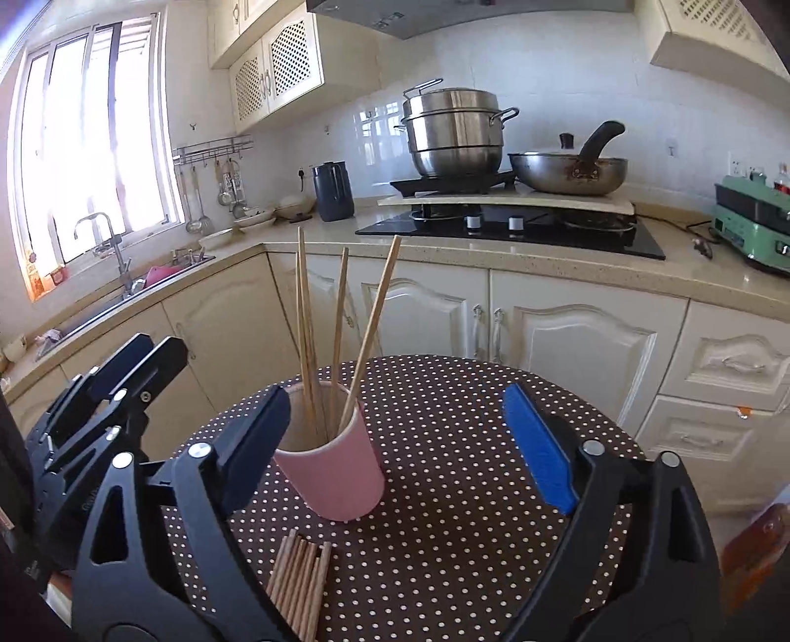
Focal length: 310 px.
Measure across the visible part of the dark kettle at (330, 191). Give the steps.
Actual size ≈ 13.9 cm
Edge pixels: (315, 194), (351, 188)
Size in pixels = √((351 - 315)² + (194 - 188)²) = 36 px
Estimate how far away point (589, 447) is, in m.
0.069
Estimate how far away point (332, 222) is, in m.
1.127
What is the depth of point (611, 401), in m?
0.517
